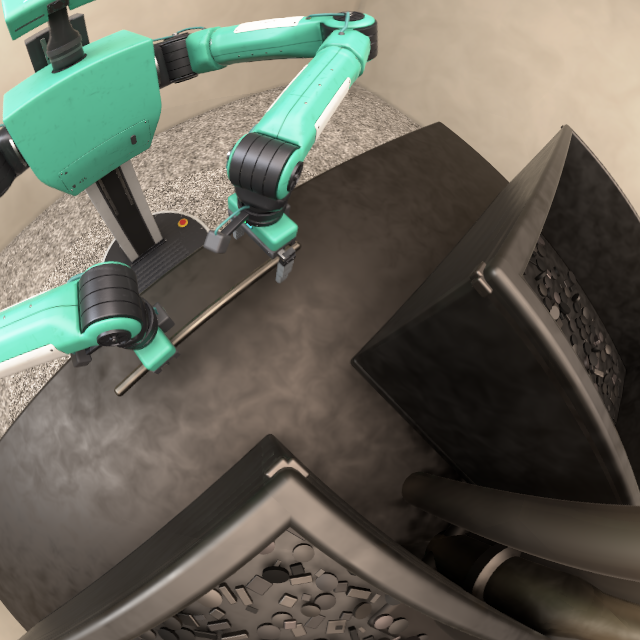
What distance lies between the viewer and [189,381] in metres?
0.540

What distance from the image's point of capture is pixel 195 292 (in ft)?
1.968

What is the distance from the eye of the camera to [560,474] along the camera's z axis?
286 millimetres

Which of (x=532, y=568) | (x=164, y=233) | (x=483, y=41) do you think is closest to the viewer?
(x=532, y=568)

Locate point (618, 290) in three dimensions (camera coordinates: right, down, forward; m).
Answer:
(1.180, -0.117, 0.724)

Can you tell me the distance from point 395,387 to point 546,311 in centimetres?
33.8

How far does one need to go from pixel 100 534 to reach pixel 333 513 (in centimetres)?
61.9

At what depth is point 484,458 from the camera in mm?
434

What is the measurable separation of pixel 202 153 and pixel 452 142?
5.209 ft

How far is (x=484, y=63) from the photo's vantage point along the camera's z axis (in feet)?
4.715

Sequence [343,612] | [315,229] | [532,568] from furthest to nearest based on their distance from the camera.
[315,229], [343,612], [532,568]

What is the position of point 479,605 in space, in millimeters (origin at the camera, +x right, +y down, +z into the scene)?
(158, 282, 158)

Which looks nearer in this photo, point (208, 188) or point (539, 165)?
point (539, 165)

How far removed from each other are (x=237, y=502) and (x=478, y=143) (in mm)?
2938

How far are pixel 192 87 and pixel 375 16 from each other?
1.833 m

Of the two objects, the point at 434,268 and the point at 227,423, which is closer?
the point at 227,423

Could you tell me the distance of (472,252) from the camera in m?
0.375

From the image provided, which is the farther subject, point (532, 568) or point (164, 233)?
point (164, 233)

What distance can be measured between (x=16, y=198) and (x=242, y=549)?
7.621 ft

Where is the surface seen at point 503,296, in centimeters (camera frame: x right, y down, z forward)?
(16.2, -2.1, 22.4)

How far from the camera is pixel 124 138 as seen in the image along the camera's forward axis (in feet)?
1.519

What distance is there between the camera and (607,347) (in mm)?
803

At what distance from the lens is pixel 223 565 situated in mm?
142
